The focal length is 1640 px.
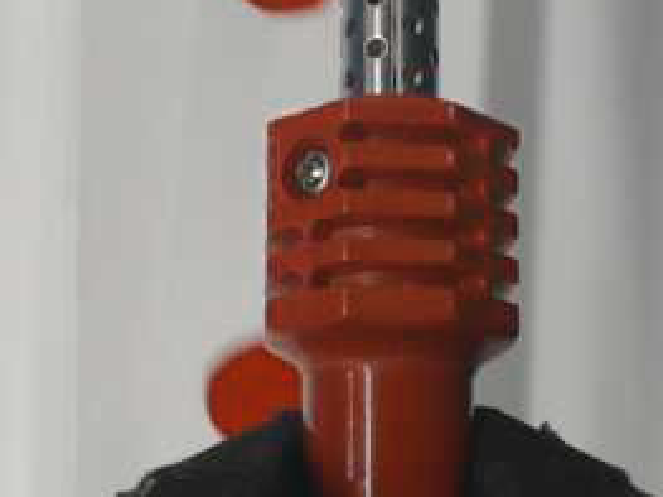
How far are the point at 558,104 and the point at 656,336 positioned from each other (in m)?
0.038

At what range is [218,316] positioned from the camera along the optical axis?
0.770ft

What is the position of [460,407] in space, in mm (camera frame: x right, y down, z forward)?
(12, 15, 151)

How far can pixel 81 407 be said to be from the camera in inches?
9.15

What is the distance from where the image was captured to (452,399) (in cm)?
15.0

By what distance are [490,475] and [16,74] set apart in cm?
12.2

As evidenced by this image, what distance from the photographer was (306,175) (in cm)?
15.5

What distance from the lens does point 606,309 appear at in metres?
0.247

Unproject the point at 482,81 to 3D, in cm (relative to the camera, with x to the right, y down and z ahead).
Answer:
(2.2, -2.4, 24.0)

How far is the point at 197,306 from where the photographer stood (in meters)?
0.234

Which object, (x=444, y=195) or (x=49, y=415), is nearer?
(x=444, y=195)

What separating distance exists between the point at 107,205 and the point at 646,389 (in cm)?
8.6

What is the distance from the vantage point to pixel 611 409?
247 millimetres

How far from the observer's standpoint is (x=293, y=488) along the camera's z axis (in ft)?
0.457

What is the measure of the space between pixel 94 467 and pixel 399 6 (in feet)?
0.333

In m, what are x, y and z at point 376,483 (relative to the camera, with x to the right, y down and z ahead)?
(0.004, 0.021, 0.146)

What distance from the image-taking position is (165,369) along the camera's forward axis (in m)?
0.234
